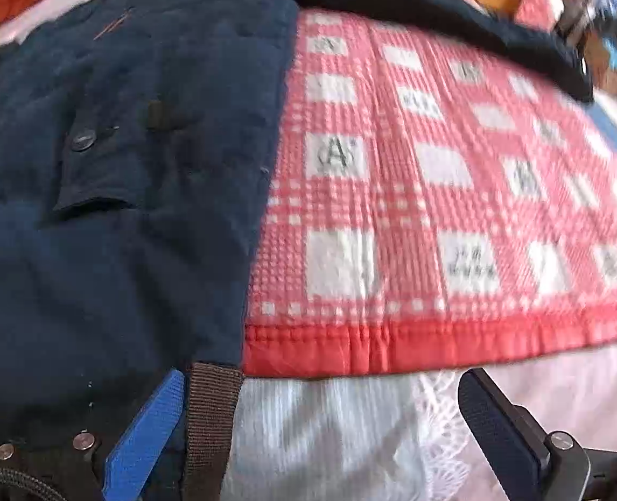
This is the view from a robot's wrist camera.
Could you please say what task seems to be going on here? Handling or folding a jacket
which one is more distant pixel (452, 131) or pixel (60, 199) pixel (452, 131)
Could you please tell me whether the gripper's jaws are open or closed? Open
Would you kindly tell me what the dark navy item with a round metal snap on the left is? It appears to be a dark navy jacket or similar garment.
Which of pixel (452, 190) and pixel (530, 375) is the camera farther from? pixel (452, 190)
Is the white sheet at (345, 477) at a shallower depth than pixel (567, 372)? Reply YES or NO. YES
